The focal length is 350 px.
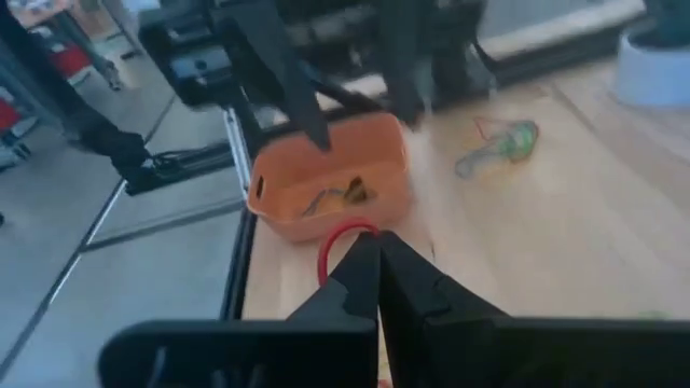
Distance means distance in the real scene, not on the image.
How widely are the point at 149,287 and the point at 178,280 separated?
17.2 centimetres

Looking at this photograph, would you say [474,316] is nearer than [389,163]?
Yes

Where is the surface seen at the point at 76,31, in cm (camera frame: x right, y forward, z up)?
(-310.2, 403.3, 187.6)

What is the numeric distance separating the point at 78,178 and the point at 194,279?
208.5 cm

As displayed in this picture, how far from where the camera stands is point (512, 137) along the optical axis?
0.489 metres

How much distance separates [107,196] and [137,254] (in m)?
0.907

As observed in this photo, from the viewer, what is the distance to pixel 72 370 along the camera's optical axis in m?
1.515

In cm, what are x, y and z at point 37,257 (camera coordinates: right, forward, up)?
(-199.5, 226.4, -42.1)

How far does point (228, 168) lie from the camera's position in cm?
64.7

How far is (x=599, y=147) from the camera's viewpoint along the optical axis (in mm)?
432

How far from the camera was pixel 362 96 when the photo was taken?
0.594 m

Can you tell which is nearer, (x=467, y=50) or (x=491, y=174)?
(x=491, y=174)

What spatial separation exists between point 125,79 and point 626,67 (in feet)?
17.974

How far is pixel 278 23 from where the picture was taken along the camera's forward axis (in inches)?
6.38

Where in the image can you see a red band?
(344, 243)

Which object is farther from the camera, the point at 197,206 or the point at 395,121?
the point at 197,206

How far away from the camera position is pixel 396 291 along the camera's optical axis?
7.8 centimetres

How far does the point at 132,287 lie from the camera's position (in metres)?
1.800
